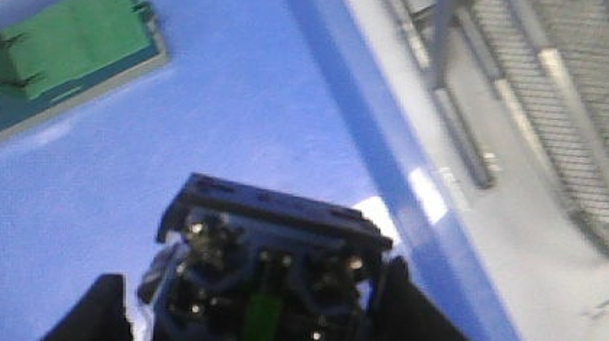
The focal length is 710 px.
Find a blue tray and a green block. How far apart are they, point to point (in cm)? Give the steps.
Blue tray: at (271, 97), depth ≈ 36.9 cm
Green block: at (0, 80), depth ≈ 33.6 cm
Difference across the image ≈ 12.8 cm
Depth difference = 36.9 − 33.6 = 3.3 cm
Straight-line distance = √(difference across the image² + depth difference²) = √(12.8² + 3.3²) = 13.2 cm
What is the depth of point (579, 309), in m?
0.34
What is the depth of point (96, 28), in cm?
35.0
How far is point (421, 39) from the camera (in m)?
0.35
